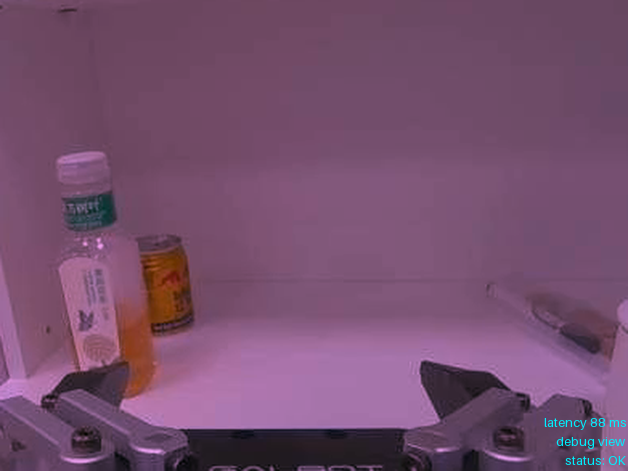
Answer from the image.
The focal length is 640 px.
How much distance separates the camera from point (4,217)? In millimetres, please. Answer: 520
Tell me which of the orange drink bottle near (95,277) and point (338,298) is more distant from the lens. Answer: point (338,298)
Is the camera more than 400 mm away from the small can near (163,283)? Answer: yes
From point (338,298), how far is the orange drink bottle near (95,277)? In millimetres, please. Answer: 292
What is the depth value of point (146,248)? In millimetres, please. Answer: 606
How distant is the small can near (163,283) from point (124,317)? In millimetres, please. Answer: 107
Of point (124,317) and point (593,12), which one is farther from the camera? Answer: point (593,12)
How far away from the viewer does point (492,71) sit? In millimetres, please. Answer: 652
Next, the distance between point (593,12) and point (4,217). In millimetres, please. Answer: 576
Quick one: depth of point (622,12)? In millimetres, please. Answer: 623
